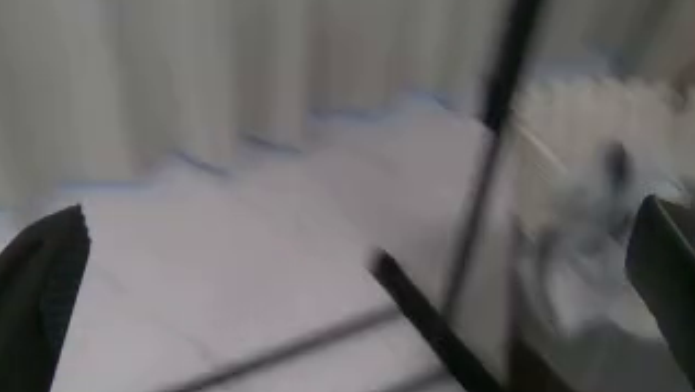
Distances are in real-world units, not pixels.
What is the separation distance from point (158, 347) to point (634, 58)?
133.7 cm

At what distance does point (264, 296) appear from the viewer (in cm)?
122.9

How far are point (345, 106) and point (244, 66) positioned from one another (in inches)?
12.78

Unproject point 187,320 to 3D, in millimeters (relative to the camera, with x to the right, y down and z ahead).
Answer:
(-270, 212, 1170)

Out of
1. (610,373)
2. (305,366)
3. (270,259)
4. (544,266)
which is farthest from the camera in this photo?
(270,259)

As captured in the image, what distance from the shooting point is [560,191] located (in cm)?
78.2

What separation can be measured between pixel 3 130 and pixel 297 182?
0.571 m

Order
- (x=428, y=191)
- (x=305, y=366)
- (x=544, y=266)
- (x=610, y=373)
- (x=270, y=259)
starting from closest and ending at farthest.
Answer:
1. (x=544, y=266)
2. (x=610, y=373)
3. (x=305, y=366)
4. (x=270, y=259)
5. (x=428, y=191)

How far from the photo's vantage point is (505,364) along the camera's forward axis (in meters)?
1.136

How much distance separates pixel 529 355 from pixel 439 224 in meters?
0.450

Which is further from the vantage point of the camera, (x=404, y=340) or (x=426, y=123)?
(x=426, y=123)

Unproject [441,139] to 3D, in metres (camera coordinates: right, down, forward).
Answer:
(0.213, -0.127, 1.642)

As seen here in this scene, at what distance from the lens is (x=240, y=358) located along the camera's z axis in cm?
112.5

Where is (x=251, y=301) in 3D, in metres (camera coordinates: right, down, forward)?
(-0.168, 0.185, 1.217)

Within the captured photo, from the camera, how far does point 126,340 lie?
112.6 centimetres

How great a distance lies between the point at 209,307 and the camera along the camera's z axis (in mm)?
1199

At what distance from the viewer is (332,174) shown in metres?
1.507

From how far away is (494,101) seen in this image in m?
0.891

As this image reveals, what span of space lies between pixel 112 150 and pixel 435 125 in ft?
2.414

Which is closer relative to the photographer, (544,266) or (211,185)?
(544,266)

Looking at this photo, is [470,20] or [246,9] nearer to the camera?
[246,9]

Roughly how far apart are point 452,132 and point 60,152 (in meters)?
0.860

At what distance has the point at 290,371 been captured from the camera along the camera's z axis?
1.113 m
